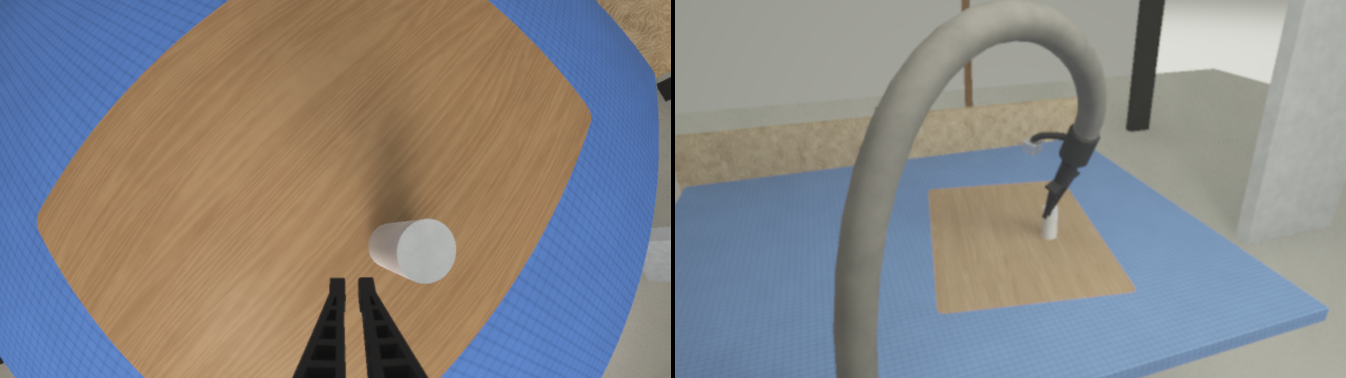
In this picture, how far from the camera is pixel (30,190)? 18.1 centimetres.
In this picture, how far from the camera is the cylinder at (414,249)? 13.8 centimetres.
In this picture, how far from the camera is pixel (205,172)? 20.2 centimetres.
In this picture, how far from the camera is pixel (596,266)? 22.3 centimetres.
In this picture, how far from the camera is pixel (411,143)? 21.9 centimetres.
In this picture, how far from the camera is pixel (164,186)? 19.8 centimetres.
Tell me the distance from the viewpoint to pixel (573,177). 23.3 centimetres.
